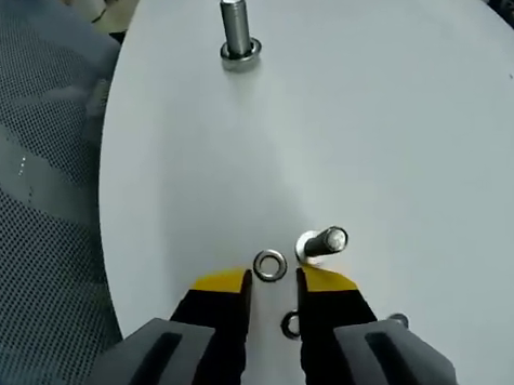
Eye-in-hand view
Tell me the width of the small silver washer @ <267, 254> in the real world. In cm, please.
That'd be about 2.0 centimeters.

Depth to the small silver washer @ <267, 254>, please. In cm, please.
I'd say 13.3 centimeters.

